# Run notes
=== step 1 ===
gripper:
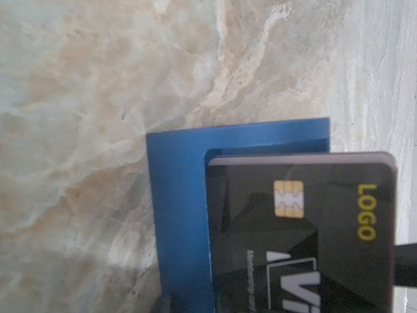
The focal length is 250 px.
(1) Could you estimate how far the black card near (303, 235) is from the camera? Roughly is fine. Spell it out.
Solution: three inches
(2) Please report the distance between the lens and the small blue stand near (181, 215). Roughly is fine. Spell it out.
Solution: three inches
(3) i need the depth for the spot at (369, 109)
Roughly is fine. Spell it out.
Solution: eleven inches
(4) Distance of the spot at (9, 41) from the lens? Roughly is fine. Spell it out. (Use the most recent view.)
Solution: two inches
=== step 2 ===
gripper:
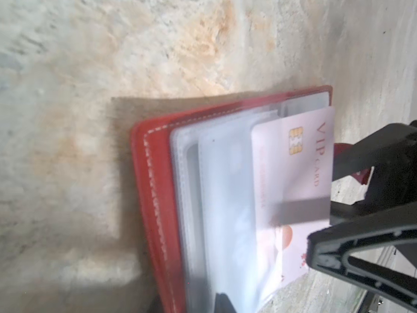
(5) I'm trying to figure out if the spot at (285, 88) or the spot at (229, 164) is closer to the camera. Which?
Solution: the spot at (229, 164)
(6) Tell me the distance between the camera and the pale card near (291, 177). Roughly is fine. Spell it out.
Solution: five inches
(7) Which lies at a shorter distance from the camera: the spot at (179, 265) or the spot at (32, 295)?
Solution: the spot at (32, 295)
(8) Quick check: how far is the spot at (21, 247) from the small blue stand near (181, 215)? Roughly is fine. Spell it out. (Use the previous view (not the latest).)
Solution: two inches
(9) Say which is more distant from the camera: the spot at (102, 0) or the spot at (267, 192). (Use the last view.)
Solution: the spot at (267, 192)
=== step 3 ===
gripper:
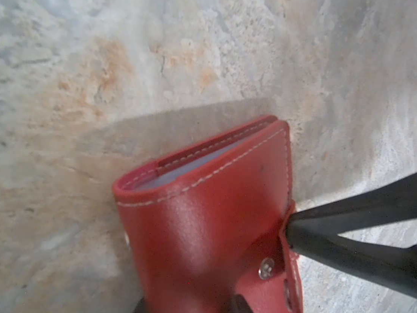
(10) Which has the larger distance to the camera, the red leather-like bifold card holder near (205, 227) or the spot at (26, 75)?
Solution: the red leather-like bifold card holder near (205, 227)
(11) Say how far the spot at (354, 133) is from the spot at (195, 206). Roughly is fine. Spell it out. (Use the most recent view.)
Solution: four inches
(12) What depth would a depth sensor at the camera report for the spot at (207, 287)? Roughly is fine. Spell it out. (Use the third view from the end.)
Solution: three inches
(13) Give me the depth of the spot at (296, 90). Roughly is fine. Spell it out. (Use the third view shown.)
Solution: five inches
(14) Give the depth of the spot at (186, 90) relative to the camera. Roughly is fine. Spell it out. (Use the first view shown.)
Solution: four inches
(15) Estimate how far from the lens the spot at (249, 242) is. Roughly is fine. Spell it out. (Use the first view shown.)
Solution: three inches
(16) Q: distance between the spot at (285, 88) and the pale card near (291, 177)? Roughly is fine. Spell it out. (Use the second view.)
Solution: two inches
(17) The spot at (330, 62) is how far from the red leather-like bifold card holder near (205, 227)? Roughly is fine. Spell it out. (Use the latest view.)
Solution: four inches
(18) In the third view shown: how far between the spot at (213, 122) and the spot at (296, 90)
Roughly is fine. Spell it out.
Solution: two inches
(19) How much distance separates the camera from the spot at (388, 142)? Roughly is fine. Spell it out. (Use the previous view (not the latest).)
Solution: six inches
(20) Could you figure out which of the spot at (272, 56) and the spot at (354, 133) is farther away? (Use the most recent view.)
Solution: the spot at (354, 133)
